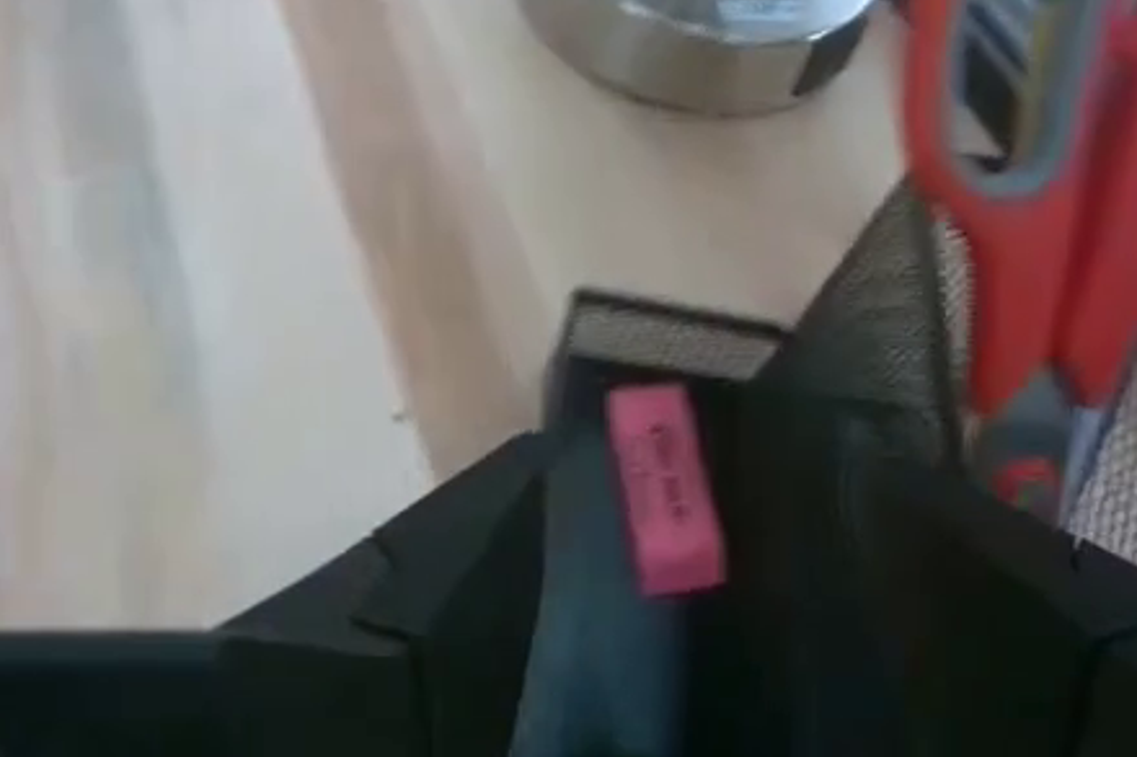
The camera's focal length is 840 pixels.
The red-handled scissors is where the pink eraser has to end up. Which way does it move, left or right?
right
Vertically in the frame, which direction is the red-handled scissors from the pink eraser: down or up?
up
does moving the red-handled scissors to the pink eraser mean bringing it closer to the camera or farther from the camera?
farther
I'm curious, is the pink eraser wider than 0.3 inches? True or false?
true
